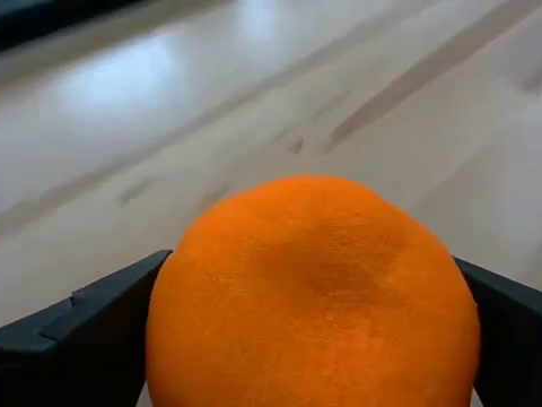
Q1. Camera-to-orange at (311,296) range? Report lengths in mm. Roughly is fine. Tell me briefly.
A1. 71 mm or so.

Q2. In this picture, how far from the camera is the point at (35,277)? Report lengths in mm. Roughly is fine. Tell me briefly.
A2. Somewhere near 126 mm.

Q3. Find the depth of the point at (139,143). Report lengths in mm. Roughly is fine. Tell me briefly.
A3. Close to 158 mm.

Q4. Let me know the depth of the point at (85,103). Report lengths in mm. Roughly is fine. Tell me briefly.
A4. About 166 mm.

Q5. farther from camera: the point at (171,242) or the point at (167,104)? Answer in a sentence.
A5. The point at (167,104) lies farther out.

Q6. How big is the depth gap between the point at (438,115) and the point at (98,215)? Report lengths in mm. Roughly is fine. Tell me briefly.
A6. Approximately 41 mm.

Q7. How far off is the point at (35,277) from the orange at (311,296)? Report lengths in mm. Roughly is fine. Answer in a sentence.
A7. That's roughly 105 mm.

